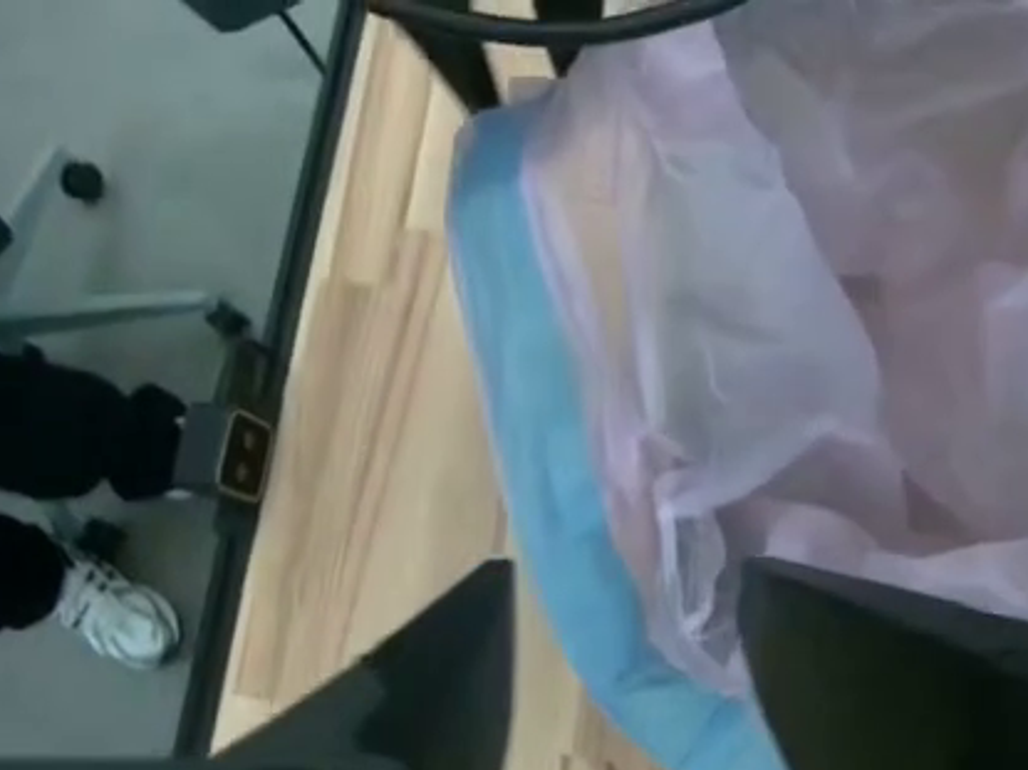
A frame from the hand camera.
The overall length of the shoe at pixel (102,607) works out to 0.18 m.
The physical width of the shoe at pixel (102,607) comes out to 0.11 m.
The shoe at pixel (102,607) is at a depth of 1.13 m.
